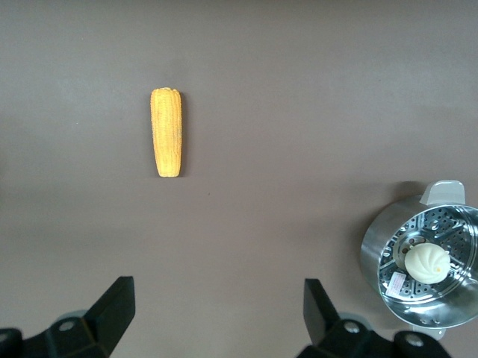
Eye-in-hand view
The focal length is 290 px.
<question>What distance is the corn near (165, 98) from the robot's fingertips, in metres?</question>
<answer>Approximately 0.393 metres</answer>
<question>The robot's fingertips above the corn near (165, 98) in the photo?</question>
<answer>No</answer>
